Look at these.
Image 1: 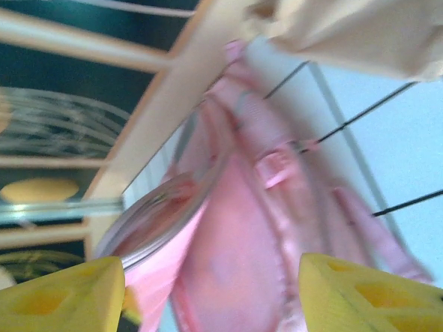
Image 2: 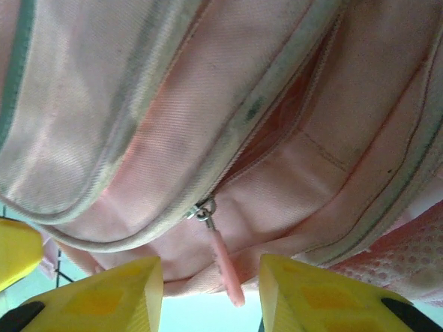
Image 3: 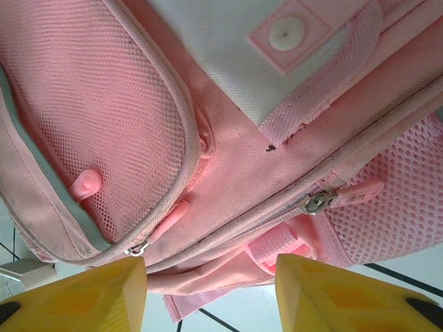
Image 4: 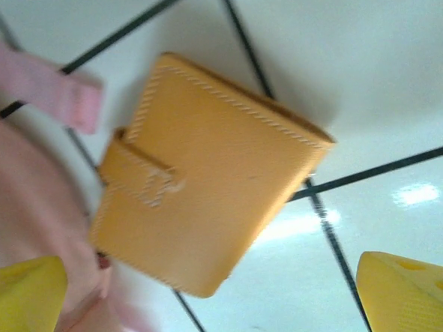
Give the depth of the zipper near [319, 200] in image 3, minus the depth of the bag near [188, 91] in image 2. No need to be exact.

1 inch

